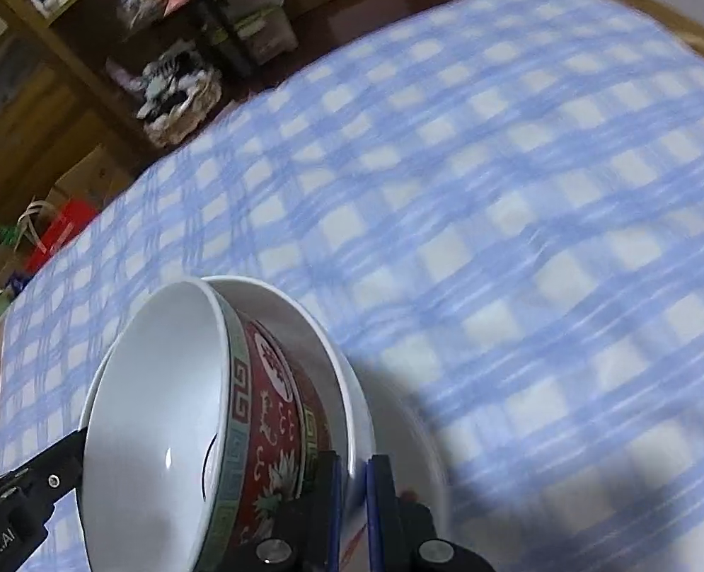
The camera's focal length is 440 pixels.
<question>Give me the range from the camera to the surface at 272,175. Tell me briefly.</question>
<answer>From the viewpoint of this photo, the surface at 272,175 is 14.5 in away.</answer>
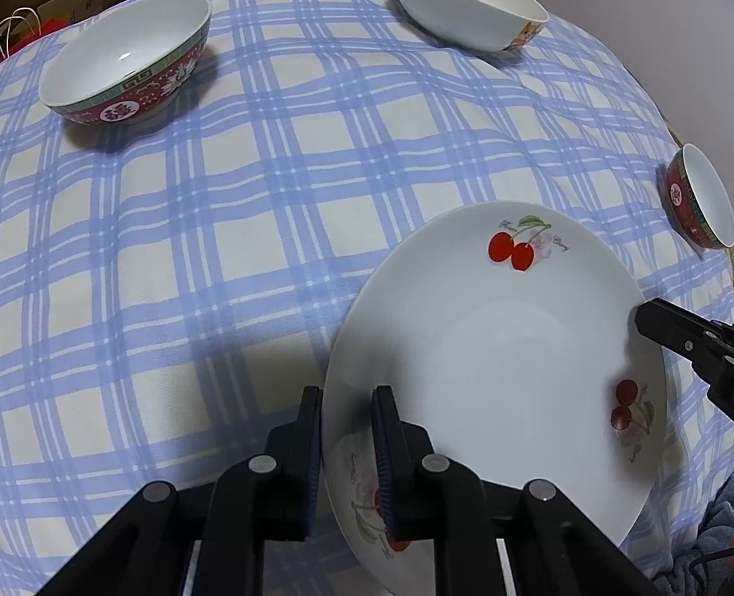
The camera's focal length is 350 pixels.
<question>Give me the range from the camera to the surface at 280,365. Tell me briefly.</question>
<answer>From the viewpoint of this photo, the surface at 280,365 is 5.4 in away.</answer>
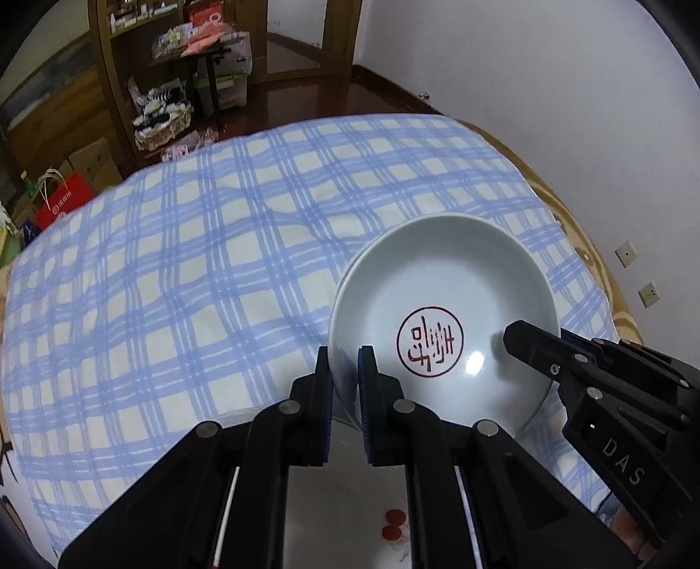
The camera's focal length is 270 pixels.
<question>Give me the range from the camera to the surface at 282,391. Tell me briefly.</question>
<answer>From the viewpoint of this photo, the surface at 282,391 is 7.1 in away.</answer>
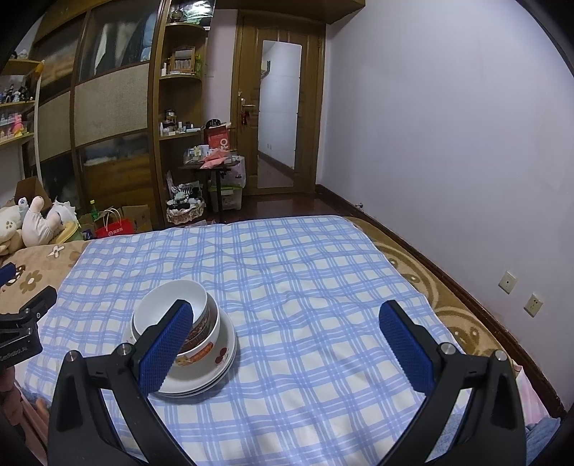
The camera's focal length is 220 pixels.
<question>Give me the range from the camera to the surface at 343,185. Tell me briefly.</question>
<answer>From the viewpoint of this photo, the surface at 343,185 is 78.9 in away.</answer>
